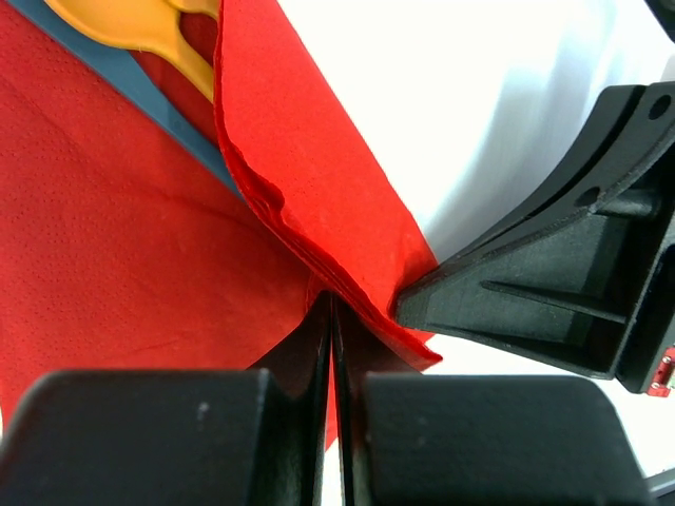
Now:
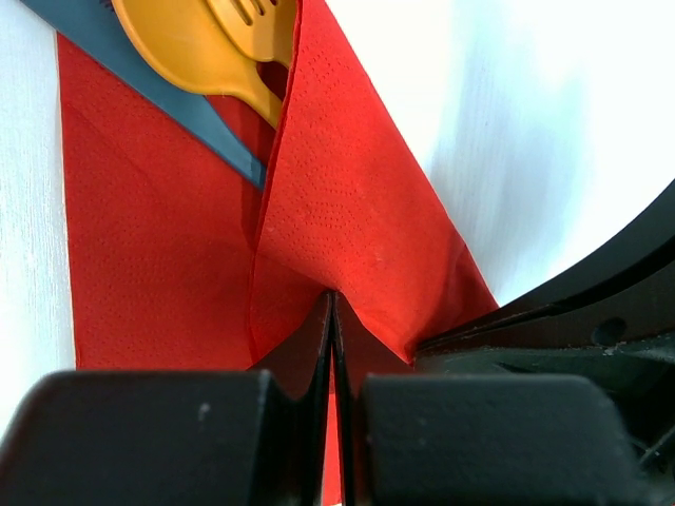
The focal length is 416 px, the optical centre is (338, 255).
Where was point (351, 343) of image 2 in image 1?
on the gripper
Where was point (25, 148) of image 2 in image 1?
out of view
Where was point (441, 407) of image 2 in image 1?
on the gripper
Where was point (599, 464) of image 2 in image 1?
on the gripper
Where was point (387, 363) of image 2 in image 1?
on the gripper
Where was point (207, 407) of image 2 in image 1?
on the gripper
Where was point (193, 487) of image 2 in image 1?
on the gripper
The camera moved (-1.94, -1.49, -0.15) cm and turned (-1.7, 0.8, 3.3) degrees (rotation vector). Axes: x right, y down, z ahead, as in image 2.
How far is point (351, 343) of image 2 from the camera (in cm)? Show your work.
Same point in image 1: it moves with the camera, so can't triangulate
Depth by eye ≈ 9.9 cm
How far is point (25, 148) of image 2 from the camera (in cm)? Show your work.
Same point in image 1: out of view, so can't triangulate
Depth by eye ≈ 10.4 cm
